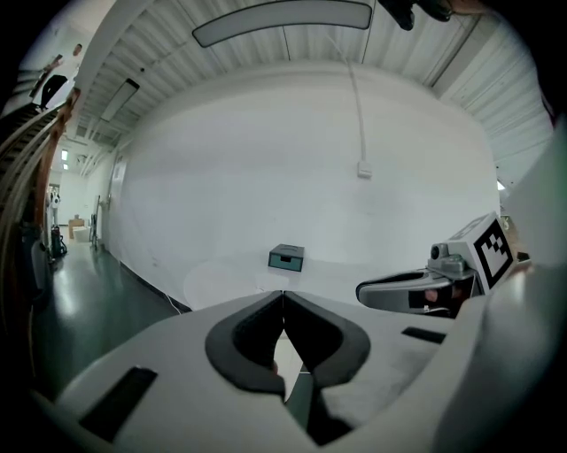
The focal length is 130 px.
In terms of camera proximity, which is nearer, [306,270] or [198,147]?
[306,270]

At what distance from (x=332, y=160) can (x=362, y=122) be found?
41.7 cm

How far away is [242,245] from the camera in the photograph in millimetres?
878

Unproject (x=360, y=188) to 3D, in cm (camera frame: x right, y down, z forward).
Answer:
(47.7, -23.4, 75.2)

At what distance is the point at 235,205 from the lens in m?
0.888

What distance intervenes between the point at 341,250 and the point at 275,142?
2.793 feet

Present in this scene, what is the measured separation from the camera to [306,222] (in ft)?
2.650

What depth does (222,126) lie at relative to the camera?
3.018ft

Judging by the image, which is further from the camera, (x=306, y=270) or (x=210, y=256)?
(x=210, y=256)

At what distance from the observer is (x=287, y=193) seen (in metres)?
0.827

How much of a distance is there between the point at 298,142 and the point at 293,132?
0.297 feet

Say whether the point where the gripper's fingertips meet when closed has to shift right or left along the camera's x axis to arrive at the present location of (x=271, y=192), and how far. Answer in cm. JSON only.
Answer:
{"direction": "left", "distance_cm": 8.6}

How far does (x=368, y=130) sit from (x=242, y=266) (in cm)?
116.8

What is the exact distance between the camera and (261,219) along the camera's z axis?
85.4cm

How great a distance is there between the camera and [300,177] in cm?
81.2

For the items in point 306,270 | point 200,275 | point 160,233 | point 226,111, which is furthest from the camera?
point 160,233

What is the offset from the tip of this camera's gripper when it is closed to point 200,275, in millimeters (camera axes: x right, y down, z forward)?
(-294, 117, 292)

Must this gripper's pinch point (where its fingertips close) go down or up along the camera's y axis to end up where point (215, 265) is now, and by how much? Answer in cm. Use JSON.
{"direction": "down", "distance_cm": 11.1}

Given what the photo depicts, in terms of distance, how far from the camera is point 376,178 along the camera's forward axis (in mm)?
732

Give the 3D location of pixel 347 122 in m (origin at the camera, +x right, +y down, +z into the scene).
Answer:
(0.455, -0.739, 0.755)

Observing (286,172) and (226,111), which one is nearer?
(286,172)

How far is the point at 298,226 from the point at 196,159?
1.030 metres

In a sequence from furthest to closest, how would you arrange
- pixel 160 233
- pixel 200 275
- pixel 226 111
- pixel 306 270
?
pixel 160 233, pixel 226 111, pixel 306 270, pixel 200 275

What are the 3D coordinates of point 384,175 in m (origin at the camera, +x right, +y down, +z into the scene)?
(0.662, -0.332, 0.721)

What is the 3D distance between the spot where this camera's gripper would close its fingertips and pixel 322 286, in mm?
404

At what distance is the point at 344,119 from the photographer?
0.758m

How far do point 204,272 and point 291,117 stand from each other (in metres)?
1.103
